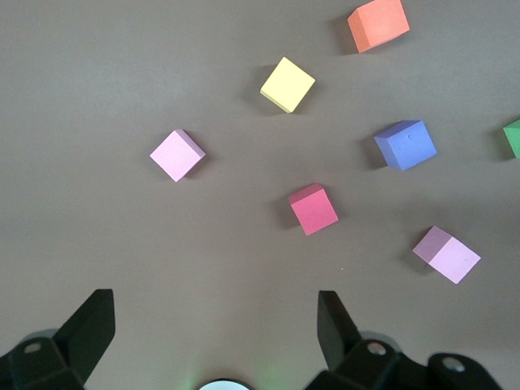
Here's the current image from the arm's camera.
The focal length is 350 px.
**Question:** From the viewpoint of someone looking back toward the camera, is the yellow block at 289,82 left of the pink block at 177,153?
**Answer:** yes

**Question:** Pushing it toward the image centre, which direction does the pink block at 177,153 go: left or right?
**Answer:** right

